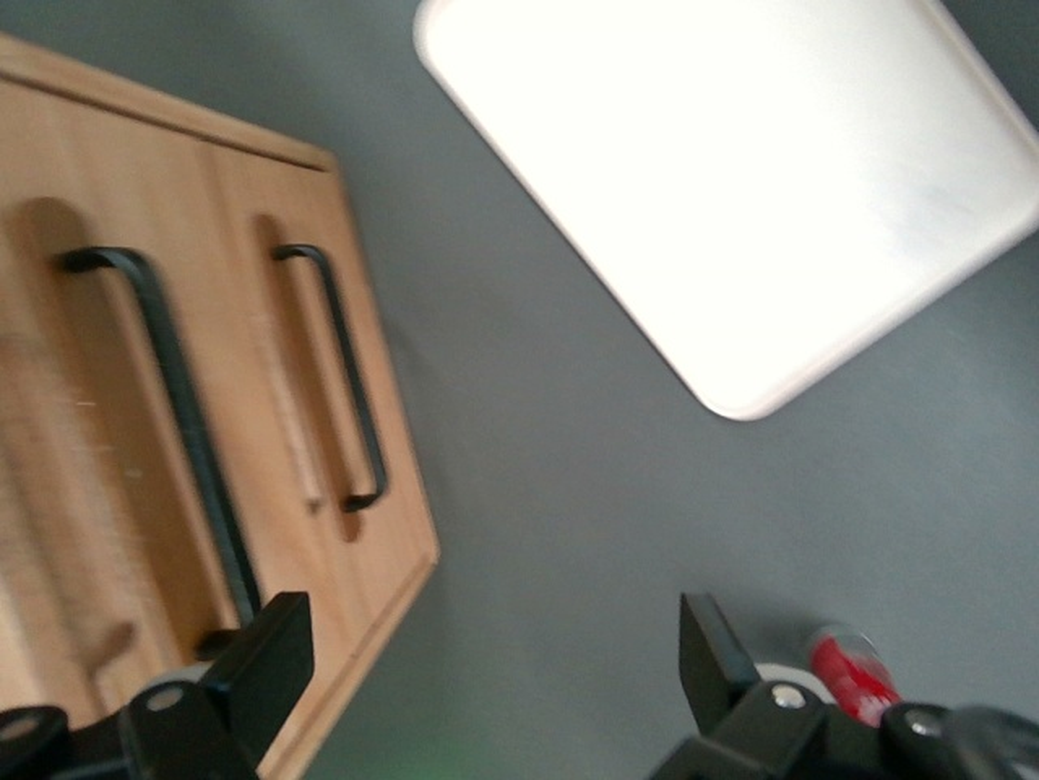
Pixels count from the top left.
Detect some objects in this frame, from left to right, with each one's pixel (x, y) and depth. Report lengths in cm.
- wooden cabinet: [112, 576]; 22.6 cm
- white rectangular tray: [767, 189]; 43.7 cm
- red bottle: [843, 658]; 47.5 cm

